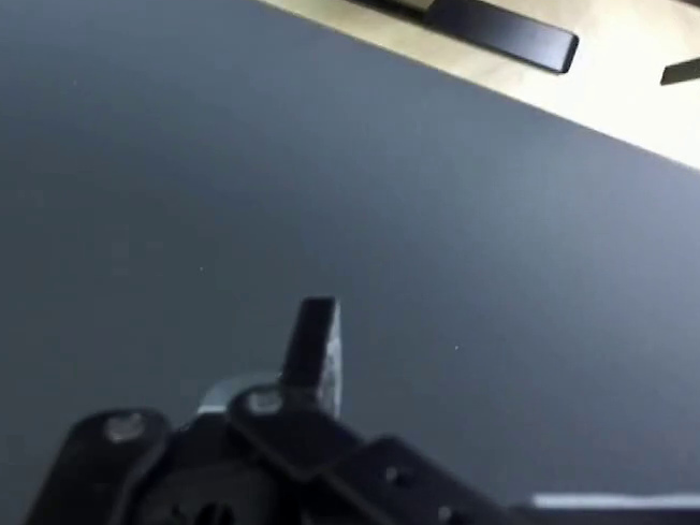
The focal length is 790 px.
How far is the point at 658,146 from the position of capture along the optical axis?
1.398 m

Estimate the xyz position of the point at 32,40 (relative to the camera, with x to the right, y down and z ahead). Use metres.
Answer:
(-0.252, -0.178, 0.644)

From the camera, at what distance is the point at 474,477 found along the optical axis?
2.263ft

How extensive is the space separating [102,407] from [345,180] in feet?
0.931

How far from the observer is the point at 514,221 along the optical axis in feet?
2.132

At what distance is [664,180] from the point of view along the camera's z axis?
2.094ft

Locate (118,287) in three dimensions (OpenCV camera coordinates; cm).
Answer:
(-19.2, 2.0, 67.5)

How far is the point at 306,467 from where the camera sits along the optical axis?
0.101 meters

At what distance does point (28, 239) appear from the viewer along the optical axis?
26.43 inches

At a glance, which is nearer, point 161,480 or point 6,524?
point 161,480

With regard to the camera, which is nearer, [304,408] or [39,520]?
[39,520]

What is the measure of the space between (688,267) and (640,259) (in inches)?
1.66

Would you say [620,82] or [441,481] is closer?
[441,481]

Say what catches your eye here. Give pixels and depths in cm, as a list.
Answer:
- tabletop [39, 201]: 66.6 cm

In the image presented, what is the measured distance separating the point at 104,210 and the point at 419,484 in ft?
2.013

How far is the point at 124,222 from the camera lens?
666 millimetres

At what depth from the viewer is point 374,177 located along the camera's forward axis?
0.650 metres

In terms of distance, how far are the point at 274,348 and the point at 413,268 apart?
13.7cm
